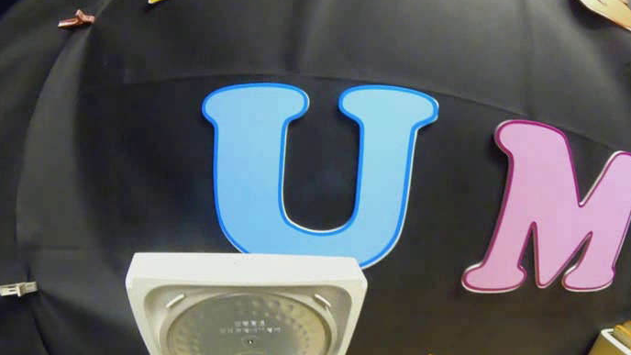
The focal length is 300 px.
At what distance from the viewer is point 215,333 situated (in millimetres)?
244

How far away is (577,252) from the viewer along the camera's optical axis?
330 millimetres

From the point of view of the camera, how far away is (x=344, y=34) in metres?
0.38

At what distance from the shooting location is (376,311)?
1.407 feet

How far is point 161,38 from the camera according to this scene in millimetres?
438

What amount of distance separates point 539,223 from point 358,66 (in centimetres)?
36.9

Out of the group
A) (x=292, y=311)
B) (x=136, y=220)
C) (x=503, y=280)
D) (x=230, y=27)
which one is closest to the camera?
(x=292, y=311)

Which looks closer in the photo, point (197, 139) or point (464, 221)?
point (464, 221)

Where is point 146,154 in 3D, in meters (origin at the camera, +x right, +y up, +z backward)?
(-0.294, 0.059, -0.457)

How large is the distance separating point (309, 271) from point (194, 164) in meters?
0.29

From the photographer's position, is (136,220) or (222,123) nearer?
(222,123)

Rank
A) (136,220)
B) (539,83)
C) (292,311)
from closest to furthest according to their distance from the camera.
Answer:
(292,311) → (539,83) → (136,220)

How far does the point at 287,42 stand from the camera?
39.8 centimetres

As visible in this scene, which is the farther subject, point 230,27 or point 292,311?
point 230,27

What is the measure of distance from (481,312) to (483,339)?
0.09 metres

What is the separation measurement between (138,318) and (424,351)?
49.6 centimetres

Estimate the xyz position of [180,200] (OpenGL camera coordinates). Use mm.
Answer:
(-225, -34, -454)

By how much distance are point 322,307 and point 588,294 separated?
51.6cm

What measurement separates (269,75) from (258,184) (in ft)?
0.59

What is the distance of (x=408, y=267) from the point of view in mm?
402

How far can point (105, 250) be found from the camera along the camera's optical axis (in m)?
0.50

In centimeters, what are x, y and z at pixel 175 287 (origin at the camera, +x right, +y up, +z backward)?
(-12.3, -9.9, -21.5)

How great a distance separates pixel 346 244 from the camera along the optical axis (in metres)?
0.40
